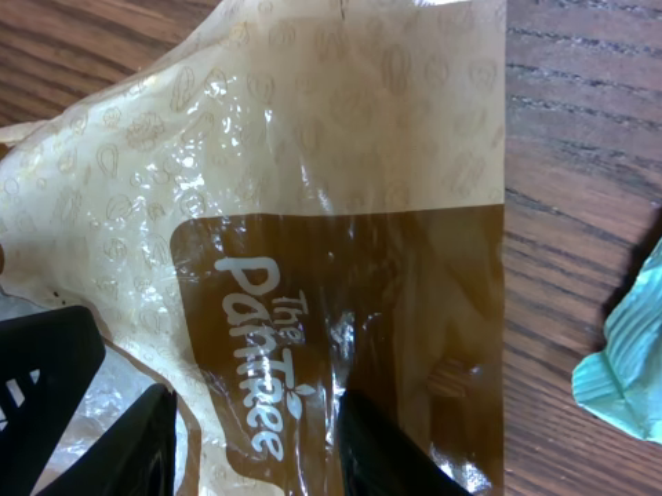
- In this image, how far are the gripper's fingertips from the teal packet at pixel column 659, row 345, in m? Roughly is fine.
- around 0.08 m
